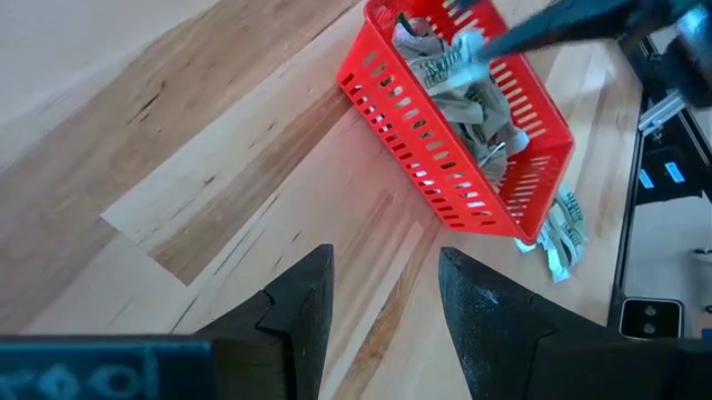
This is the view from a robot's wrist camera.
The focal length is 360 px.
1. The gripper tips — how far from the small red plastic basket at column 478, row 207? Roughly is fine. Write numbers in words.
Twelve centimetres
